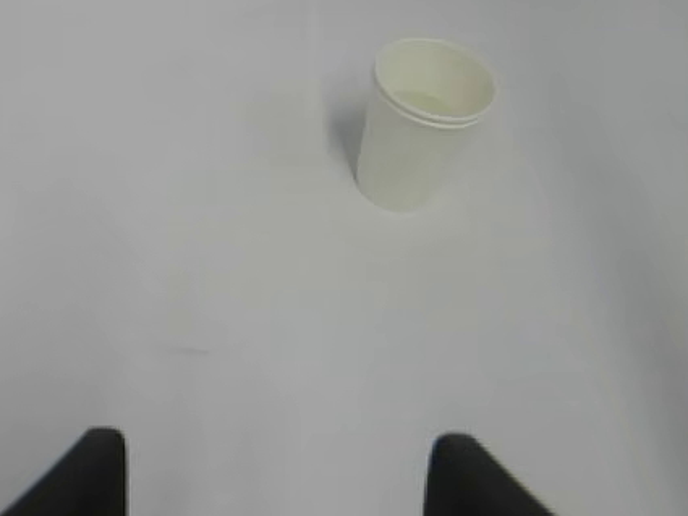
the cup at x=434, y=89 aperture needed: 56 millimetres
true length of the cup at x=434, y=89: 98 millimetres
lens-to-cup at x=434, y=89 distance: 464 millimetres
